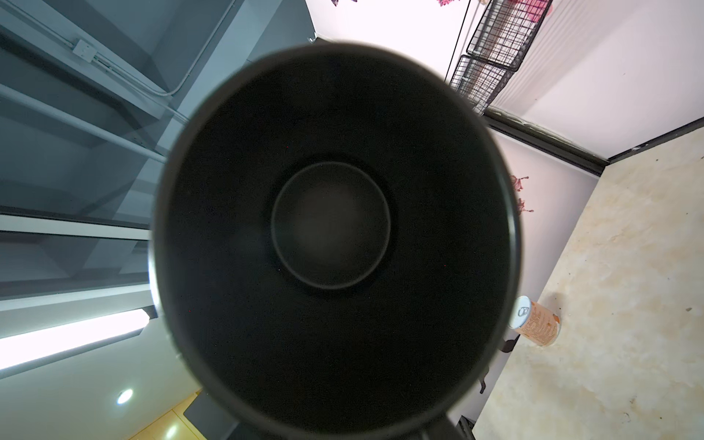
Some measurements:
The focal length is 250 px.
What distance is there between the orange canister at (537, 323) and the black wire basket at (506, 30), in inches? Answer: 22.4 in
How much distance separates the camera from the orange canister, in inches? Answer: 19.8 in
